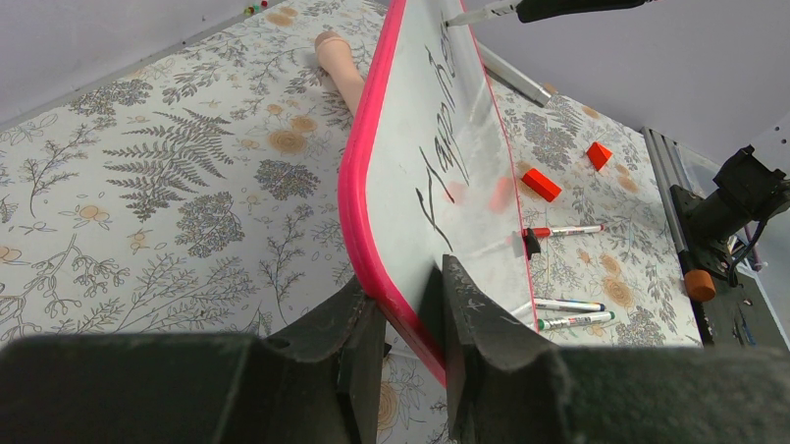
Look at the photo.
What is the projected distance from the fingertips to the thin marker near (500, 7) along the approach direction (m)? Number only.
0.220
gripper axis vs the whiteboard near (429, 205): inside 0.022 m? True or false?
True
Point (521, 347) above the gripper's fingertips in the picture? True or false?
False
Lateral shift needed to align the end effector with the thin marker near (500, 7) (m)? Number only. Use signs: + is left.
-0.060
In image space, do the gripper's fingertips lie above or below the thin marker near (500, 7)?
Below
